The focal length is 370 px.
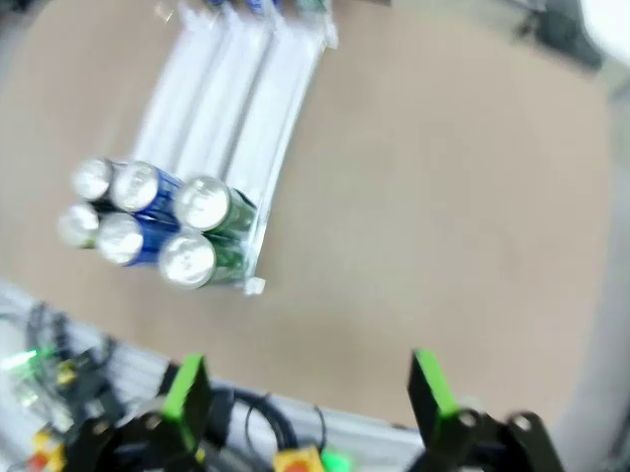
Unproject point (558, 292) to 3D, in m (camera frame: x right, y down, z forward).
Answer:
(0.336, 0.076, 0.424)

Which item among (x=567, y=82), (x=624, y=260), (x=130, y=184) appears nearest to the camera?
(x=130, y=184)

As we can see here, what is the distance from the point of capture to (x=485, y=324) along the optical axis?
16.81 inches

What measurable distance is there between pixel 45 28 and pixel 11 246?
1.485 feet

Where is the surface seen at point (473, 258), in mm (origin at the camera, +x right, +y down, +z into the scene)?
(200, 27, 435)

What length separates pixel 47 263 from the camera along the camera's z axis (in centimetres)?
47.0

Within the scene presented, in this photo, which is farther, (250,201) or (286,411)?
(286,411)

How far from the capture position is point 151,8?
1.637 feet

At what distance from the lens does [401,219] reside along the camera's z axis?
0.44m

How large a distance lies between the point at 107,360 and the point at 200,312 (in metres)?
0.30

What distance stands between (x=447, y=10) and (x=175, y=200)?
166.6 cm

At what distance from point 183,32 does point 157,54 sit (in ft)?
0.17

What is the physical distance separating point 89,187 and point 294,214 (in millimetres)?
246

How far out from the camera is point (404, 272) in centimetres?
43.8

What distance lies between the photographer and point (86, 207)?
13.38 inches

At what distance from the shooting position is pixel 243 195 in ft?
1.35

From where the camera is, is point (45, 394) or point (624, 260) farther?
point (624, 260)

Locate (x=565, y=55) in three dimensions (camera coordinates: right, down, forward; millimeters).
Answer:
(878, -641, 959)

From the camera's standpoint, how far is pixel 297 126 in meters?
0.46

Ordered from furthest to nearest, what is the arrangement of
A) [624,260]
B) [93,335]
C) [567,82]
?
[624,260] > [93,335] > [567,82]

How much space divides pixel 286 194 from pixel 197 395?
0.35m

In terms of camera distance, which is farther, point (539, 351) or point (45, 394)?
point (45, 394)

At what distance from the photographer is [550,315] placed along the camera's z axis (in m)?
0.42
